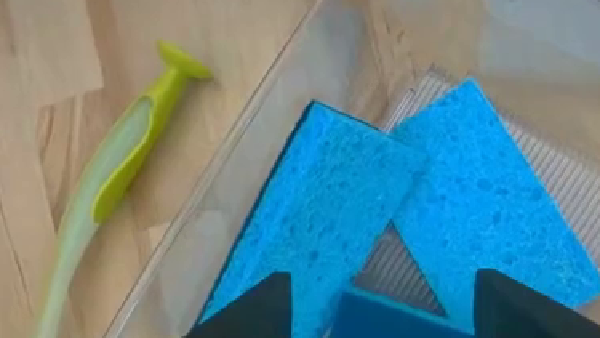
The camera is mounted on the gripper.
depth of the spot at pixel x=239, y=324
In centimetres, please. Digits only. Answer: 7.8
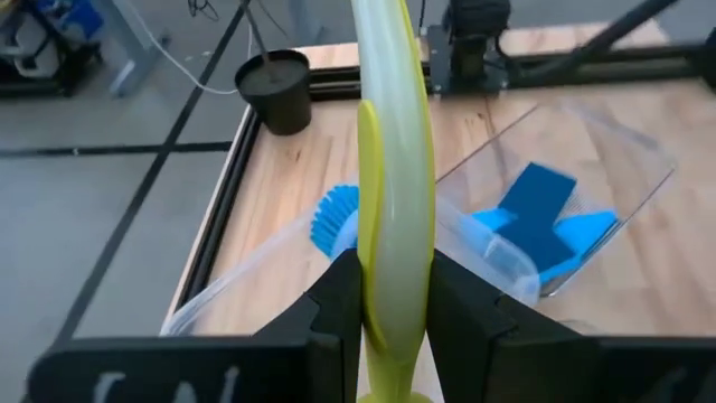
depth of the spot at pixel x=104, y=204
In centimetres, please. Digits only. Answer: 177.1
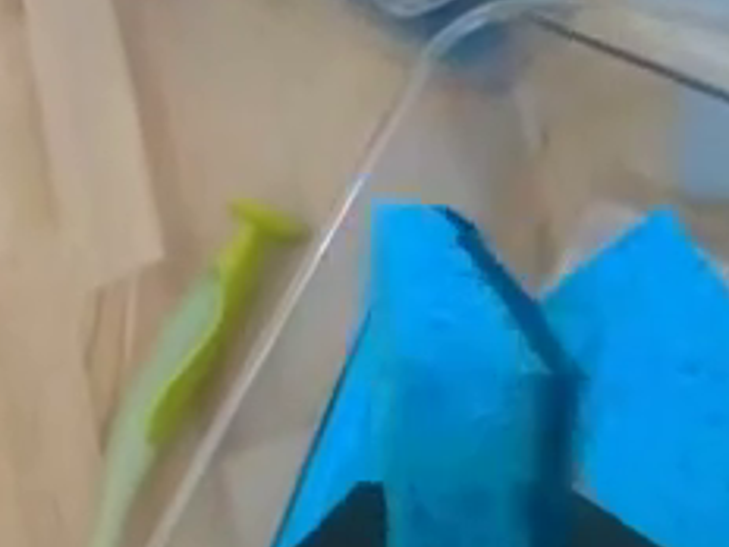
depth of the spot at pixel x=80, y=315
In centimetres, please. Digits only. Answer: 40.1
